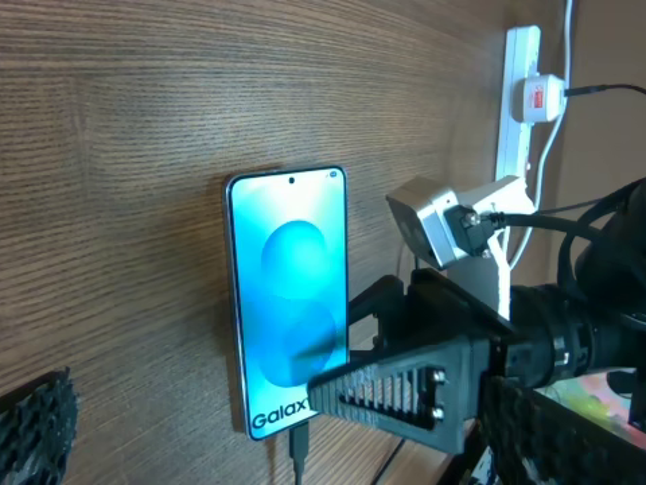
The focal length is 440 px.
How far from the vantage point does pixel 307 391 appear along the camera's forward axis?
0.22 m

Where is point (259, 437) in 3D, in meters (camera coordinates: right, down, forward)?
(-0.034, 0.103, 0.229)

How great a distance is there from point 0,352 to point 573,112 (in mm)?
892

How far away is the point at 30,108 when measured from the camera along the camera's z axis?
134mm

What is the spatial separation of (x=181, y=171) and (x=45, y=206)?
57 millimetres

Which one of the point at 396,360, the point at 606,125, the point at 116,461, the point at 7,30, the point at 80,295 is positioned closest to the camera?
the point at 7,30

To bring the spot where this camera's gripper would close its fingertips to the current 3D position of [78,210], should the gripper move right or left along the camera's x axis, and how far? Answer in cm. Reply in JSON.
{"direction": "left", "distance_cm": 7.9}

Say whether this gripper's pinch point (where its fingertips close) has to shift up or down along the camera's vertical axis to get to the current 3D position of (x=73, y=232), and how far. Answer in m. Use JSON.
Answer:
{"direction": "up", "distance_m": 0.038}

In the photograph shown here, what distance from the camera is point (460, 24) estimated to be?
1.302 feet

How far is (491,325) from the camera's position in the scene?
0.22 meters

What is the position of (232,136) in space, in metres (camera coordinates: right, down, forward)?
(-0.043, -0.050, 0.204)

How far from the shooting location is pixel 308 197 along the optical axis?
216 mm

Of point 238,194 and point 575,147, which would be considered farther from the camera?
point 575,147

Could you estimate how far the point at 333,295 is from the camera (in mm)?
237

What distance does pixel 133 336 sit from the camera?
0.17 meters

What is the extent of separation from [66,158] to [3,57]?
0.114 feet

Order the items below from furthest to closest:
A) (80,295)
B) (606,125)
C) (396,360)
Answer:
1. (606,125)
2. (396,360)
3. (80,295)

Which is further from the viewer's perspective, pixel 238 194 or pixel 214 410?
pixel 214 410

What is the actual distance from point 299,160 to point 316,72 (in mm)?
52

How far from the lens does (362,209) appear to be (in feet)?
1.00

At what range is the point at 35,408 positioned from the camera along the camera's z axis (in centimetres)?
7.6

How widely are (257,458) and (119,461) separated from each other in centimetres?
9.3

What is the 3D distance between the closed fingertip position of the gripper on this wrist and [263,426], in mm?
150

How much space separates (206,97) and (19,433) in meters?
0.15

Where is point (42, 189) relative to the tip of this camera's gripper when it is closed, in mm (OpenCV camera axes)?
(-86, -52, 45)

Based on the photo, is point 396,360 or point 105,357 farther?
point 396,360

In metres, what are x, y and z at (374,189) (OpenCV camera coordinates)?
(0.036, -0.038, 0.315)
